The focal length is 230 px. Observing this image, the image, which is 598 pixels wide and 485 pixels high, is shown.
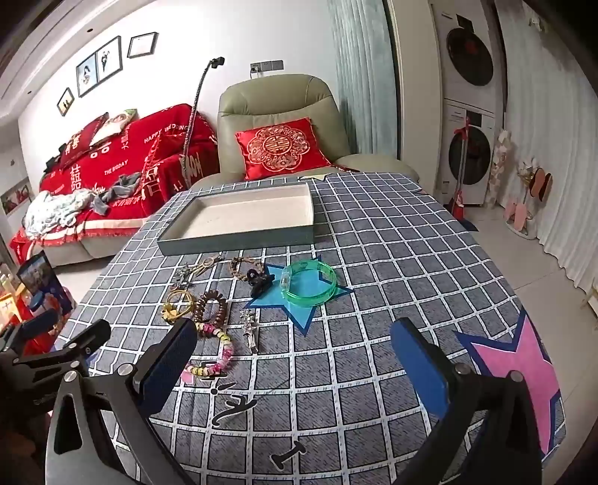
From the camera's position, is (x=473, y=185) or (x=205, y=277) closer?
(x=205, y=277)

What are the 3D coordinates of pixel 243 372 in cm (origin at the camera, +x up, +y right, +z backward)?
(-11.9, -5.0, -20.9)

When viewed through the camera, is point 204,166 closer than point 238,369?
No

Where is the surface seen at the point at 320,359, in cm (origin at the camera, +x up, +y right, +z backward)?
(-10.5, 2.7, -21.4)

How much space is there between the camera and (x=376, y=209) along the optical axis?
45.7 centimetres

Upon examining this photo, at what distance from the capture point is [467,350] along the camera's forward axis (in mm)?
183

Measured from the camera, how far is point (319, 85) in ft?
3.833

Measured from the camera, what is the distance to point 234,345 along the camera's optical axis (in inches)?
9.32

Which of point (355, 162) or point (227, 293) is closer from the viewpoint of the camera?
point (227, 293)

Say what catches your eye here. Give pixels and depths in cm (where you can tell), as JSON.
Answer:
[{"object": "brown bead bracelet", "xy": [213, 306]}, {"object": "table", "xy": [392, 239], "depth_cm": 36.4}, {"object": "green bangle", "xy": [309, 283]}, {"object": "yellow bracelet", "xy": [178, 304]}, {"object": "black clip", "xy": [261, 281], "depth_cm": 29.7}, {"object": "pastel bead bracelet", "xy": [220, 354]}]

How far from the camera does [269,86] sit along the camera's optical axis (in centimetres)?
112.4

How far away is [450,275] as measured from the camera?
27.9cm

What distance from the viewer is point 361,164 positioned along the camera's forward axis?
0.945 metres

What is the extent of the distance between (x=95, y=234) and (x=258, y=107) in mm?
1322

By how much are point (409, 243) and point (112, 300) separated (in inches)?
20.70

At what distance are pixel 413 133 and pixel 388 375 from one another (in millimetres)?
1249

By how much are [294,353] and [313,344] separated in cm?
2.2

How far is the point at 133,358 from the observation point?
0.218 meters
